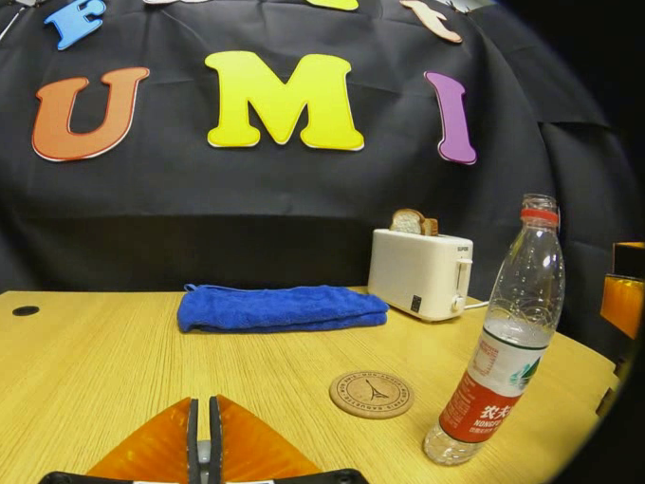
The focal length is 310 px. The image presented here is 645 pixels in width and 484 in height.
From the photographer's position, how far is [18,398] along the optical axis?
0.437 ft

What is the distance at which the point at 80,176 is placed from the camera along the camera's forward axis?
0.47 metres

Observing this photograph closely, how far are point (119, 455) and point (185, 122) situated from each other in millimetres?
657

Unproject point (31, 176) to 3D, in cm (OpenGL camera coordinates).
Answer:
(-61.1, 20.1, -42.9)

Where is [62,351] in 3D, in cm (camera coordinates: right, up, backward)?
(-30.7, -15.1, -24.4)

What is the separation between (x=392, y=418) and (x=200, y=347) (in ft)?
0.83

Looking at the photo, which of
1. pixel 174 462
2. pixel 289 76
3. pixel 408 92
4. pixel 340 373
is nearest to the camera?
pixel 174 462

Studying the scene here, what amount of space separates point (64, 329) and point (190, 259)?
0.30 m

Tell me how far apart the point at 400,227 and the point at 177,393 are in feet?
1.69

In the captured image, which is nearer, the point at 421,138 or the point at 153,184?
the point at 153,184

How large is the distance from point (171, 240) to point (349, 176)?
41.0 cm

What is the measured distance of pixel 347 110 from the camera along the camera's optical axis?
65.9cm

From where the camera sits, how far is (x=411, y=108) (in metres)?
0.70

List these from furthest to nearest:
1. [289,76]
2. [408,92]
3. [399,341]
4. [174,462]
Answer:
[408,92]
[289,76]
[399,341]
[174,462]

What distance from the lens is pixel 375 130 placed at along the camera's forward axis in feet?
2.23

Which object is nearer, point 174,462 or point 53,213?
point 174,462

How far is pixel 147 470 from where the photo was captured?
5.9cm

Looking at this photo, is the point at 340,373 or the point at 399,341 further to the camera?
the point at 399,341

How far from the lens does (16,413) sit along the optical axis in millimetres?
114

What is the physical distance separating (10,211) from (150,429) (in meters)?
0.72

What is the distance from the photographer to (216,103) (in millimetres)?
576

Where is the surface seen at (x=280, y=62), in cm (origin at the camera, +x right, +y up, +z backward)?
(-4.8, 49.2, -61.6)

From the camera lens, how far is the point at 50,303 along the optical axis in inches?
15.27
